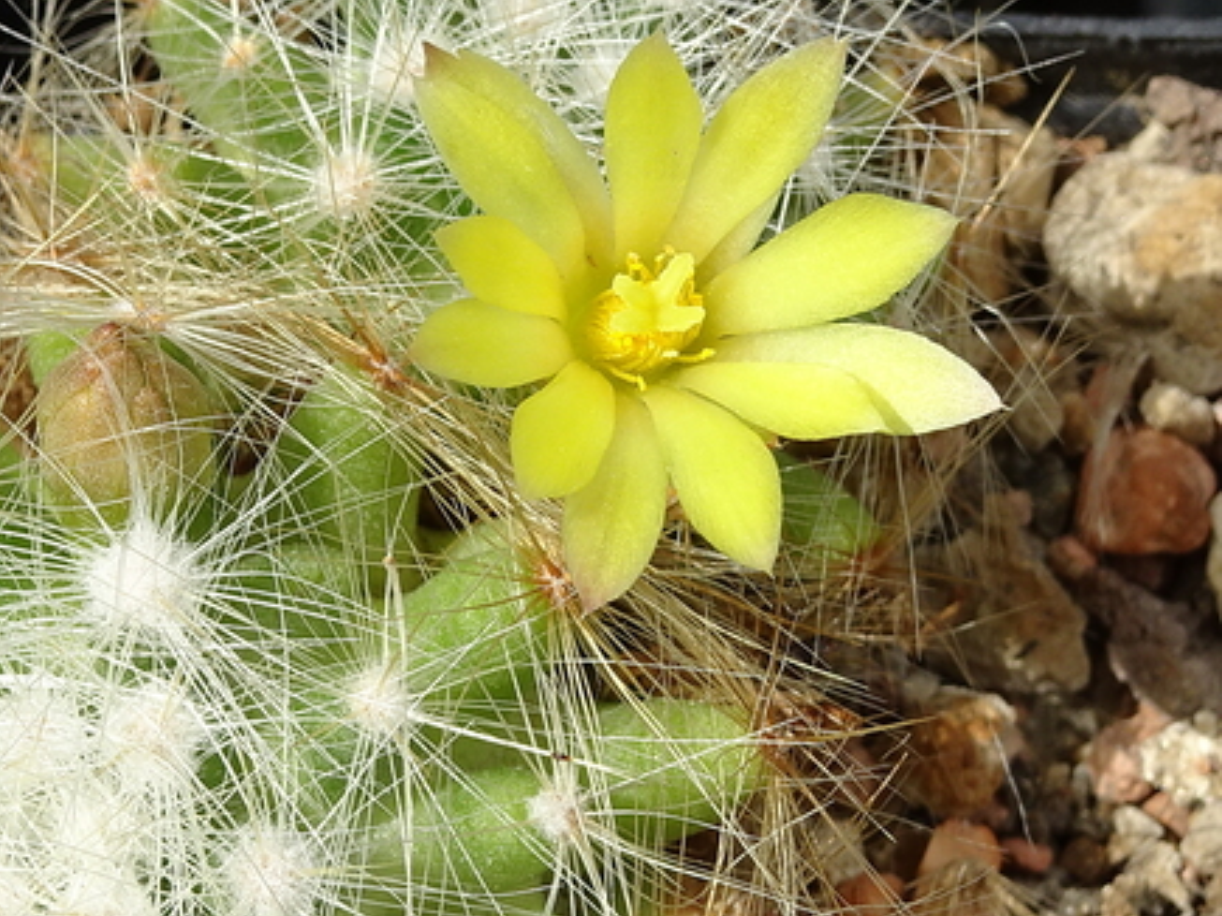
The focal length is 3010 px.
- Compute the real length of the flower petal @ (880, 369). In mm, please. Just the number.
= 12
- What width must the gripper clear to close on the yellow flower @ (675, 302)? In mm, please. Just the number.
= 23
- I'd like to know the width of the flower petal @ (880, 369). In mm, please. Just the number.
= 4
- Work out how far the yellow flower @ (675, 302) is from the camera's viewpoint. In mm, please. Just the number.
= 128
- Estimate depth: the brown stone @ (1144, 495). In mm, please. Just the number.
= 162
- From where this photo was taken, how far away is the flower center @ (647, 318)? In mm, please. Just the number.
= 128
